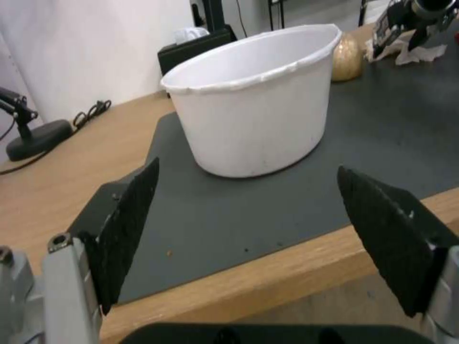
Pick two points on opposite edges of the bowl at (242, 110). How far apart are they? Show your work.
Real size ≈ 16.8 cm
Opposite edges: (183, 130), (330, 81)
Size in the image = √((330 − 183)² + (130 − 81)²) = 155 px
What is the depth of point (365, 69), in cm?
44.1
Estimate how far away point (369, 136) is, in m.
0.27
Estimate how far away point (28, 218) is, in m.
0.33
